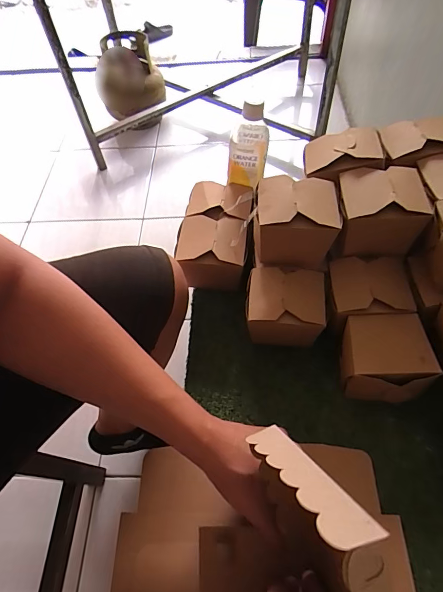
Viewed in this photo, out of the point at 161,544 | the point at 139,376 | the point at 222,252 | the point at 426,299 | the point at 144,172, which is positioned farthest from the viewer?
the point at 144,172

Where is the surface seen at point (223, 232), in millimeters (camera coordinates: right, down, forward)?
(2, -92, 555)

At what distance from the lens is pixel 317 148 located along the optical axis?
1.722 feet

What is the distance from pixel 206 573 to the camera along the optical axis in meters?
0.396

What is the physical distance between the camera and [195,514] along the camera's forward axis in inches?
17.12

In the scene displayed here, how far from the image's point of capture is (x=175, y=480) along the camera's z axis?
0.453 metres

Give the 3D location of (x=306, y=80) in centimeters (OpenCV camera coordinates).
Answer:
(42.2, -106.9, 188.3)

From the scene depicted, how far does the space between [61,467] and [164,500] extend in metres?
0.335

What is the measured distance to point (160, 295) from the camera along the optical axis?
1.540 feet

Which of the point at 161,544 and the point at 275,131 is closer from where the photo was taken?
the point at 161,544

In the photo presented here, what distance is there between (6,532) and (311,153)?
3.111 feet

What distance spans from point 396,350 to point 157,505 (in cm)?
33.1

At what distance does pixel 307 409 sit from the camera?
1.632ft

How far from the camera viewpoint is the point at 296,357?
526 millimetres

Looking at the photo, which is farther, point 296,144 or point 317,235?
point 296,144

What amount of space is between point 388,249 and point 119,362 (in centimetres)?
36.7

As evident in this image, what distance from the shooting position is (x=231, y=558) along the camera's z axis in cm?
39.5

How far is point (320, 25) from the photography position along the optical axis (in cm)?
191.2

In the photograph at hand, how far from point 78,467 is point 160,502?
37.7cm

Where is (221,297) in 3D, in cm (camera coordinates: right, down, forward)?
(0.0, 0.2, 60.0)

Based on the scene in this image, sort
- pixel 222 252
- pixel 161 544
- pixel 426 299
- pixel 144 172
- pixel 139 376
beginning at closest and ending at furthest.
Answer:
pixel 139 376, pixel 161 544, pixel 426 299, pixel 222 252, pixel 144 172

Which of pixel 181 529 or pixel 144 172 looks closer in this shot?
pixel 181 529

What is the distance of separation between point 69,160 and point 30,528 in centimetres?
138.5
